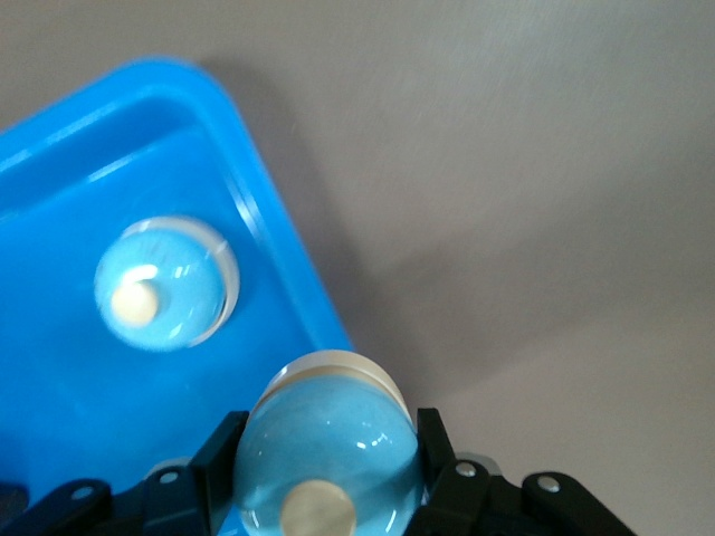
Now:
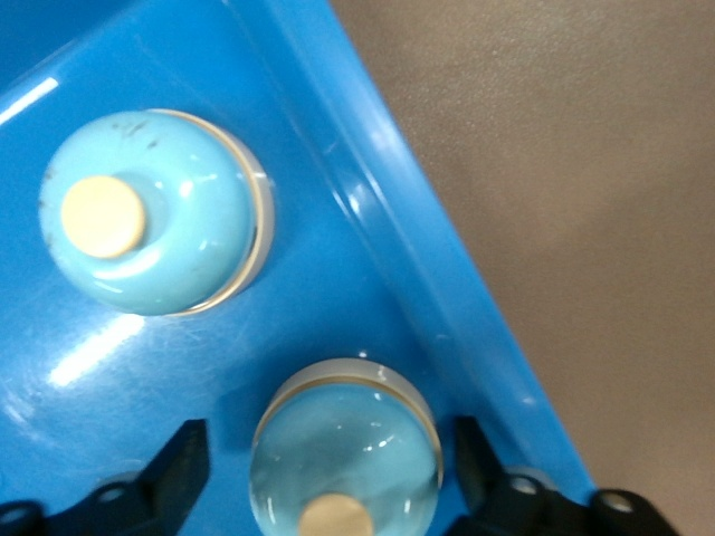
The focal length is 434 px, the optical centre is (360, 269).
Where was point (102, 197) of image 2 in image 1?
[135, 289]
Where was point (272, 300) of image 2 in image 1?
[237, 332]
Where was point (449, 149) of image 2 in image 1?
[359, 244]
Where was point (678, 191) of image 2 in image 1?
[506, 284]
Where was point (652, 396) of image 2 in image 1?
[481, 410]
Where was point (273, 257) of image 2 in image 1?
[239, 305]
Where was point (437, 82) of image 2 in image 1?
[353, 200]
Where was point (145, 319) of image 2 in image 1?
[153, 337]
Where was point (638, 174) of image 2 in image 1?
[481, 271]
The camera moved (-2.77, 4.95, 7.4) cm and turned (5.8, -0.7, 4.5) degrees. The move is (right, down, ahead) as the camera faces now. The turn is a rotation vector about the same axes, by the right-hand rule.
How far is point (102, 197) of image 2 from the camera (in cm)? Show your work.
Match in image 1: (135, 289)
Lens distortion: small
Corrected for the turn = (135, 289) rotated by (-5.8, 0.7, -4.5) degrees = (143, 351)
Disparity in y = 351 − 197 = 154 px
Pixels from centre = 351 − 269 = 82 px
Depth = (focal length × move down − pixels from centre × move ahead) / disparity = (434 × 4.95 − 82 × 7.4) / 154 = (2148.3 − 606.8) / 154 = 1541.5 / 154 = 10.0 cm
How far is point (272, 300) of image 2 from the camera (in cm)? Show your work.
Match in image 1: (237, 332)
Lens distortion: small
Corrected for the turn = (237, 332) rotated by (-5.8, 0.7, -4.5) degrees = (247, 387)
Disparity in y = 387 − 300 = 87 px
Pixels from centre = 387 − 269 = 118 px
Depth = (focal length × move down − pixels from centre × move ahead) / disparity = (434 × 4.95 − 118 × 7.4) / 87 = (2148.3 − 873.2) / 87 = 1275.1 / 87 = 14.7 cm
